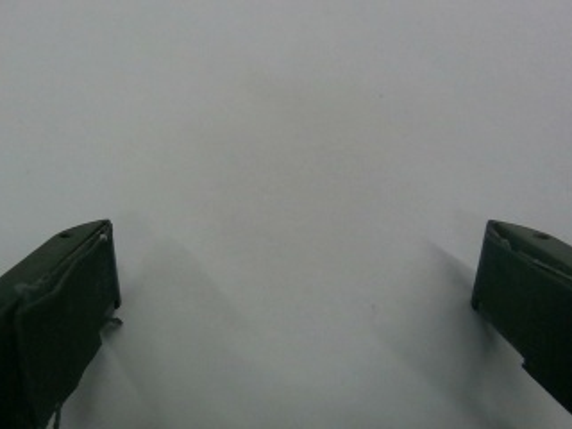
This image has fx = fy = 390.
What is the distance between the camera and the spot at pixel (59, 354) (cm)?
About 6 cm
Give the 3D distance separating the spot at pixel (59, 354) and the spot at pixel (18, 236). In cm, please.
About 6 cm
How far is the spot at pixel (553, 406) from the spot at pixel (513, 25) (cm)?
About 13 cm
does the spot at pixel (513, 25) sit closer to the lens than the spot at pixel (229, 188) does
Nope
